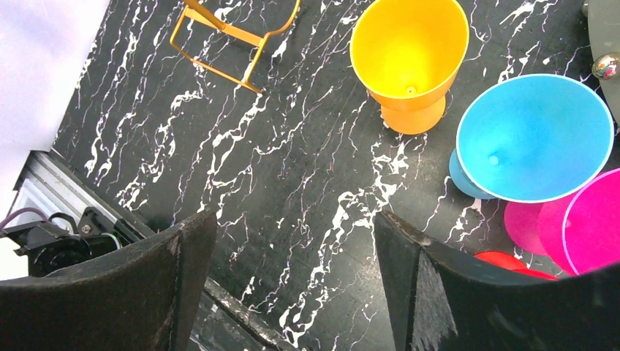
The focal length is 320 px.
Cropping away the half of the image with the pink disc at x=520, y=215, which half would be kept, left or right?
left
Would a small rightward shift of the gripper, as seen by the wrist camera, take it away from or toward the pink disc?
toward
